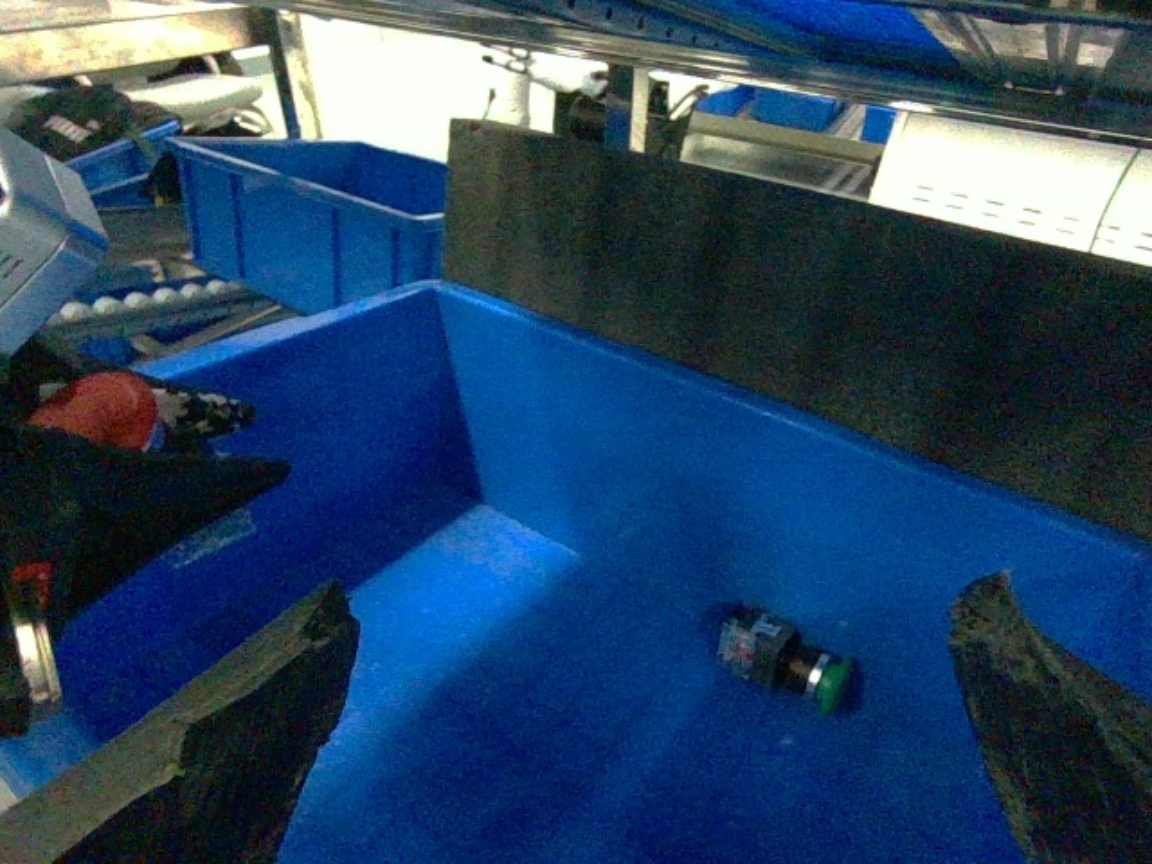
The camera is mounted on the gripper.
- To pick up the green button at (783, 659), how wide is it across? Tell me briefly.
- About 3.7 centimetres.
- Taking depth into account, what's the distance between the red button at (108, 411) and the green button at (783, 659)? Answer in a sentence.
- It's about 36.7 centimetres.
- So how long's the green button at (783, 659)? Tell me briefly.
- 7.9 centimetres or so.
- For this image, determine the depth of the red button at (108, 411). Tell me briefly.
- Roughly 23.3 centimetres from the viewpoint.
